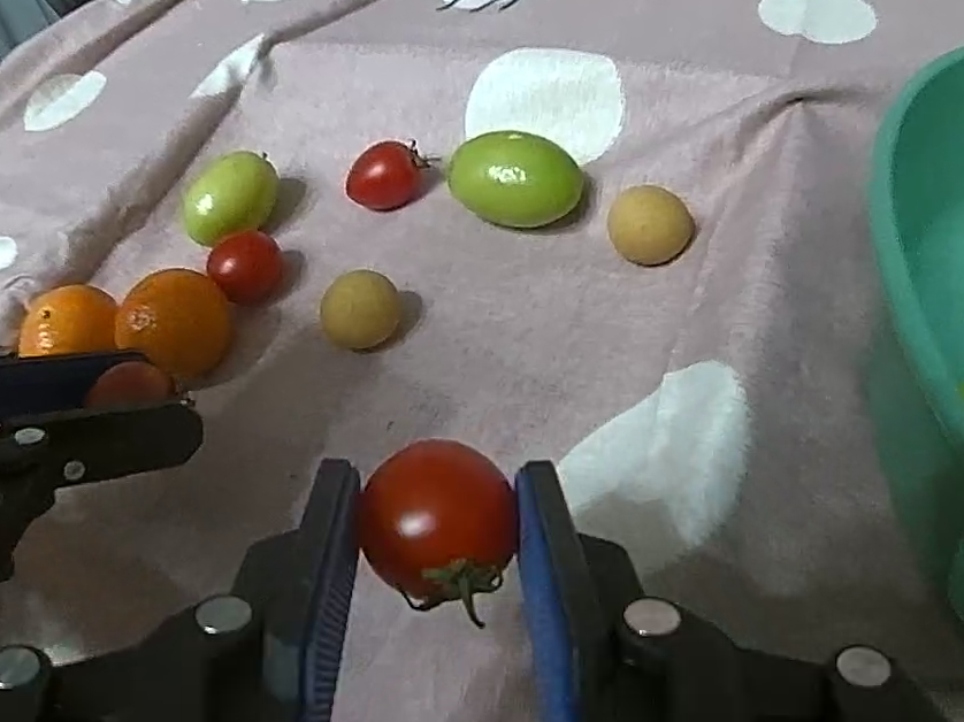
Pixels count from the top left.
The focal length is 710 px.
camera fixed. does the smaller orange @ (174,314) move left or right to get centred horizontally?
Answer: Right
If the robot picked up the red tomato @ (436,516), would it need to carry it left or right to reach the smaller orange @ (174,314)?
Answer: Left
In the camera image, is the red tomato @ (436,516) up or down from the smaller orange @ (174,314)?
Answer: Down
